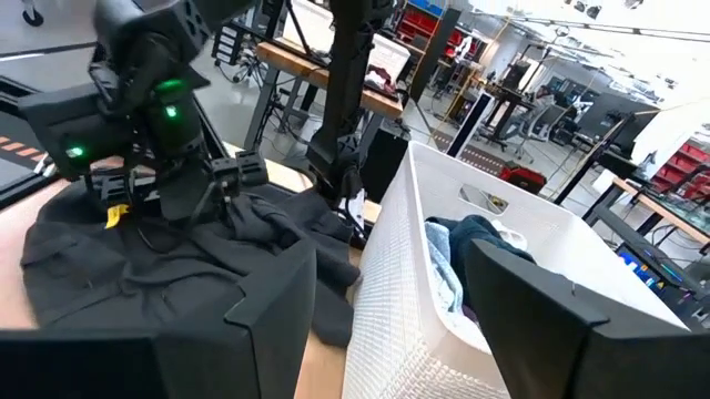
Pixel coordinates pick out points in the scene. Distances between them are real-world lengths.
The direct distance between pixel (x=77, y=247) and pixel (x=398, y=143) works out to 208.6 cm.
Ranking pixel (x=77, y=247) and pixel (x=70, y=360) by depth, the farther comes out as pixel (x=77, y=247).
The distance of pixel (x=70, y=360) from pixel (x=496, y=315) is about 8.1 cm.
